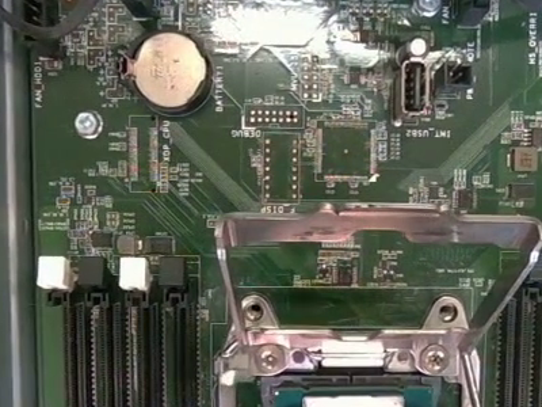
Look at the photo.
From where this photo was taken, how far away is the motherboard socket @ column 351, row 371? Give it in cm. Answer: I'd say 15.0 cm.
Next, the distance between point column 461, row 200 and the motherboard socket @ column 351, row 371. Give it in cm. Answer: Approximately 5.9 cm.
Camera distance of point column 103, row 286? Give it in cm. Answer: Roughly 14.3 cm from the viewpoint.
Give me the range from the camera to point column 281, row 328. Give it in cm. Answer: That's 15.3 cm.
